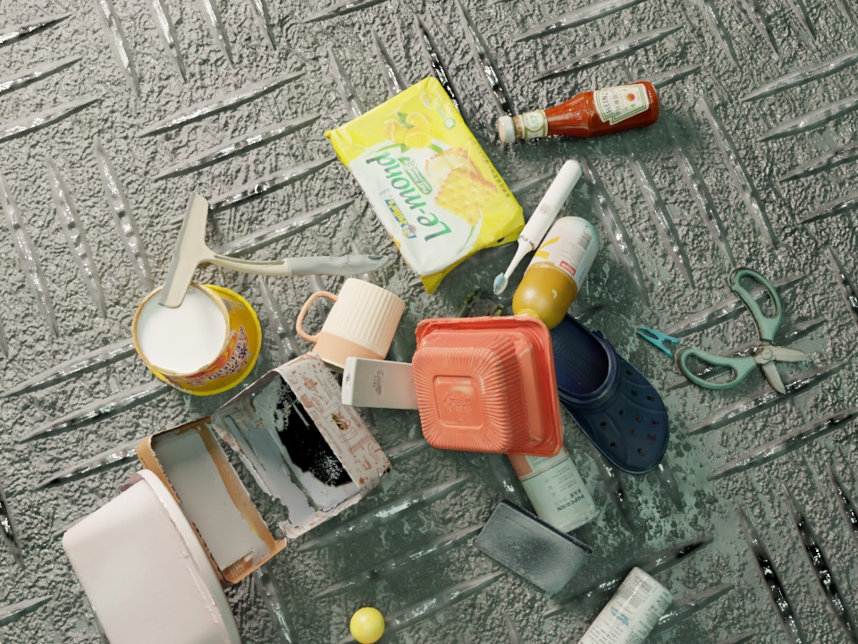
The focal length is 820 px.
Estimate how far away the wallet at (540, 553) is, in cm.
96.1
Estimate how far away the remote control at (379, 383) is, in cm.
96.6
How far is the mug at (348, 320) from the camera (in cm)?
98.5
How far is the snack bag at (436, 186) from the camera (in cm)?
102.8
